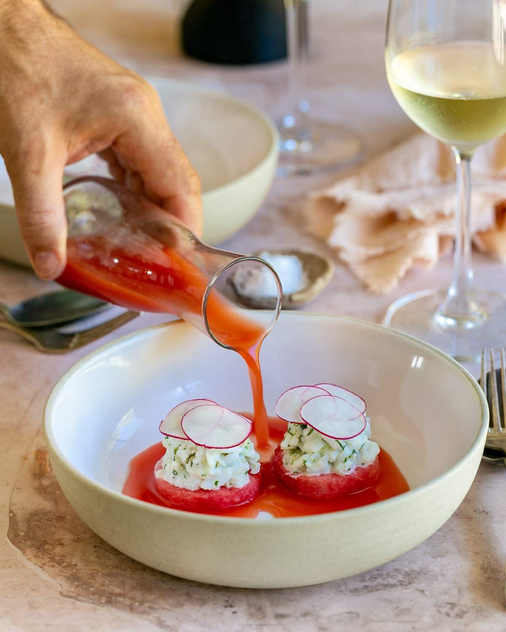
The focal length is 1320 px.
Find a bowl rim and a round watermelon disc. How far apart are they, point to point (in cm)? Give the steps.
Bowl rim: pixel (257, 523), depth ≈ 53.4 cm
Round watermelon disc: pixel (207, 495), depth ≈ 61.3 cm
Gap in the image plane ≈ 2.3 cm
Depth gap = 61.3 − 53.4 = 7.9 cm
Straight-line distance = √(gap in the image plane² + depth gap²) = √(2.3² + 7.9²) = 8.2 cm
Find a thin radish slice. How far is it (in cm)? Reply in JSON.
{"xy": [216, 427], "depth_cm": 61.8}
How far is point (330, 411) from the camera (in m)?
0.62
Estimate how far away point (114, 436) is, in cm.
66.8
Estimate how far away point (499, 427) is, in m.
0.64
